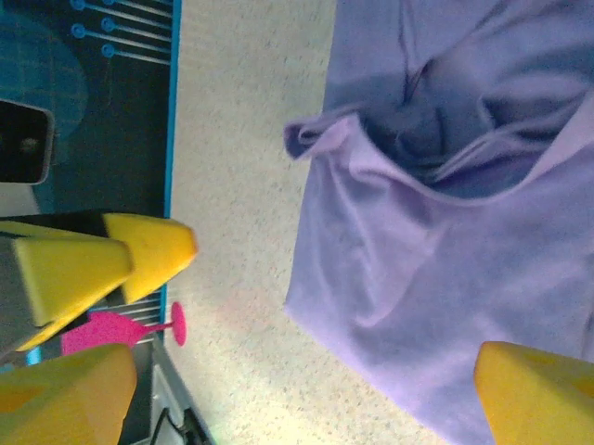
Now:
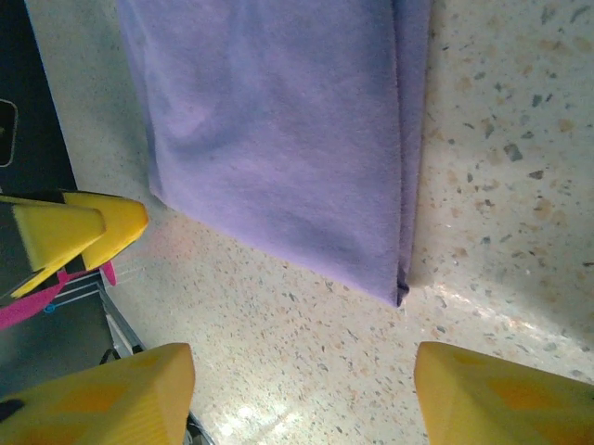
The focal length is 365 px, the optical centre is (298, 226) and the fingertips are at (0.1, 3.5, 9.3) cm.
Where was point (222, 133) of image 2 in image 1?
[412, 337]
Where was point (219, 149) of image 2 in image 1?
[406, 348]
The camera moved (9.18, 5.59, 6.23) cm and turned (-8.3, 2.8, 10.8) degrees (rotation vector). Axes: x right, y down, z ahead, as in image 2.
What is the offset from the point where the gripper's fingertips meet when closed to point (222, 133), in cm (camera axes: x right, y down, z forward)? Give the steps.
Same point in image 1: (412, 337)
Lens distortion: small
Without the rotation = (412, 337) rotated by (8.3, -2.8, -10.8) degrees = (403, 260)
Parallax in x = 403 - 222 = 181 px
Pixels from centre = 403 - 298 = 105 px
Depth = (focal length * move right - pixels from centre * move ahead) / parallax = (365 * 9.18 - 105 * 6.23) / 181 = (3350.7 - 654.15) / 181 = 2696.55 / 181 = 14.9 cm
Right of the camera = (x - centre x) * depth / focal length = (222 - 298) * 14.9 / 365 = -3.1 cm
Down from the camera = (y - centre y) * depth / focal length = (133 - 226) * 14.9 / 365 = -3.8 cm
Offset = (right, down, depth) - fingertips = (-3.1, -3.8, 14.9) - (0.1, 3.5, 9.3) = (-3.2, -7.3, 5.6) cm
Between the fingers? no
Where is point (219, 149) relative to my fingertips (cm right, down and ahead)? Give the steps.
Same point in image 1: (406, 348)
Lens distortion: small
Without the rotation = (406, 348) rotated by (8.3, -2.8, -10.8) degrees = (399, 271)
Parallax in x = 399 - 219 = 180 px
Pixels from centre = 399 - 298 = 101 px
Depth = (focal length * move right - pixels from centre * move ahead) / parallax = (365 * 9.18 - 101 * 6.23) / 180 = (3350.7 - 629.23) / 180 = 2721.47 / 180 = 15.1 cm
Right of the camera = (x - centre x) * depth / focal length = (219 - 298) * 15.1 / 365 = -3.3 cm
Down from the camera = (y - centre y) * depth / focal length = (149 - 226) * 15.1 / 365 = -3.2 cm
Offset = (right, down, depth) - fingertips = (-3.3, -3.2, 15.1) - (0.1, 3.5, 9.3) = (-3.4, -6.7, 5.8) cm
Between the fingers? no
